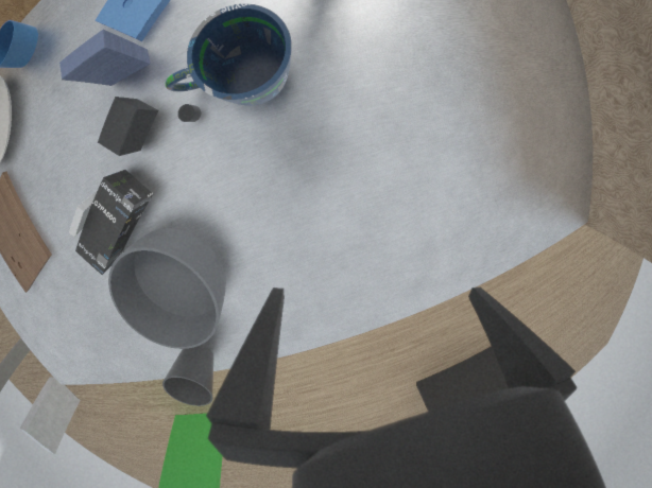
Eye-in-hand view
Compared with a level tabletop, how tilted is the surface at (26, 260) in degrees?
2
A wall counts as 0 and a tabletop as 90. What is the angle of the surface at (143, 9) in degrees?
90
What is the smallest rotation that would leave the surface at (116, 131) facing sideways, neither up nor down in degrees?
90
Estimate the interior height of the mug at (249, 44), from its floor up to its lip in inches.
4
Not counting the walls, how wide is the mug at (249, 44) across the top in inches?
3
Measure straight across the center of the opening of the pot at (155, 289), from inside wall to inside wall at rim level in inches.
6
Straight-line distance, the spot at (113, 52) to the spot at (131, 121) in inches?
3
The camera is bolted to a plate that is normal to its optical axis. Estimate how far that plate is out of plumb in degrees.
64
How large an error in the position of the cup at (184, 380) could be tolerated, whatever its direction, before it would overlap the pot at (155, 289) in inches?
2
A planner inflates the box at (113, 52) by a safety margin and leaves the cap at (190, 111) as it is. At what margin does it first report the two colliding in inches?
3
